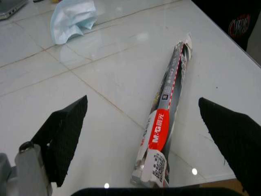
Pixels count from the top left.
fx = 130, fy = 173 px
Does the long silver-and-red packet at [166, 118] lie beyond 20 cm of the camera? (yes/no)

no

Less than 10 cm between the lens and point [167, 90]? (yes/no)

no

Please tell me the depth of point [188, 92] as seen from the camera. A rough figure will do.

Looks like 21 cm.

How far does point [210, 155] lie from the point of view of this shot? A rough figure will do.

Roughly 15 cm.

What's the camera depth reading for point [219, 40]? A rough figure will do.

Close to 27 cm.

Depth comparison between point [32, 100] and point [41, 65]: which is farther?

Point [41, 65] is the farther one.

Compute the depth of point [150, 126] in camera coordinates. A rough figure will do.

Approximately 15 cm.

